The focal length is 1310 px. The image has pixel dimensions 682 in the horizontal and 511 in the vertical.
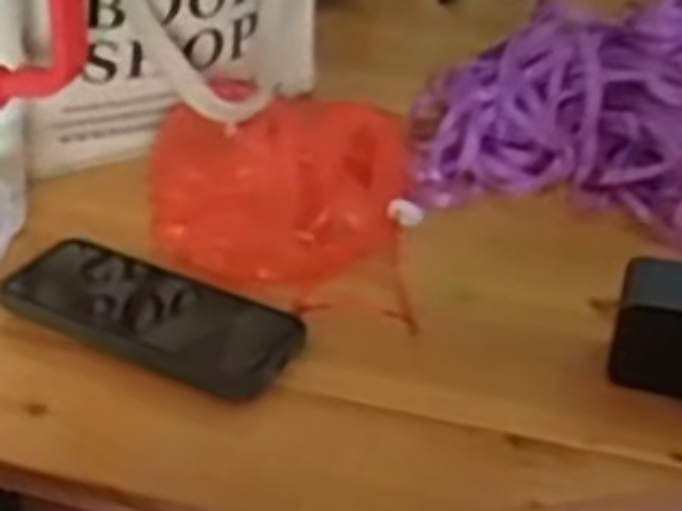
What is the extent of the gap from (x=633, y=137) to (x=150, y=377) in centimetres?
38.6

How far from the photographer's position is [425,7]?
114.2 cm

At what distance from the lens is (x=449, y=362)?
722mm

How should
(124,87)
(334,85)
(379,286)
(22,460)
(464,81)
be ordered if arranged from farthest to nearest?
(334,85) → (464,81) → (124,87) → (379,286) → (22,460)

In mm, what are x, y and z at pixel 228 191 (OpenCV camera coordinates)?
(-71, -40, 826)

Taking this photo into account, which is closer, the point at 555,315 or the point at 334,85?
the point at 555,315

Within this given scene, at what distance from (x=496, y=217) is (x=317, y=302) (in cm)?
17.1

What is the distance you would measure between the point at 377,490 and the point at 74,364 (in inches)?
7.11

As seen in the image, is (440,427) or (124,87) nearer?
(440,427)

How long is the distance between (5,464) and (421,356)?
0.759 feet

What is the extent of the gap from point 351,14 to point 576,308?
0.410 meters

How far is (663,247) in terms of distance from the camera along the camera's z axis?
0.837m

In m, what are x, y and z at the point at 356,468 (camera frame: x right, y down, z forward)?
(0.008, 0.105, 0.643)

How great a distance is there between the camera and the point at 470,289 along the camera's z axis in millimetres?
784

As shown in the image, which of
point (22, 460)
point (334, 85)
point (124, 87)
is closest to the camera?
point (22, 460)

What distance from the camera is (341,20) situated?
1.082 m

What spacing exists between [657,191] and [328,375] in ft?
0.943

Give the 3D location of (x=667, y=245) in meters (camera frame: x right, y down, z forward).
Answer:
(0.200, -0.005, 0.838)

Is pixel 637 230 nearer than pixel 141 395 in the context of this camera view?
No

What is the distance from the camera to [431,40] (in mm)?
1097

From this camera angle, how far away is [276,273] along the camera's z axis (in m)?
0.780

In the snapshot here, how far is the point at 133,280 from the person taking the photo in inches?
35.21

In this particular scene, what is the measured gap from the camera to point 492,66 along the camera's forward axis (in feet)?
3.222
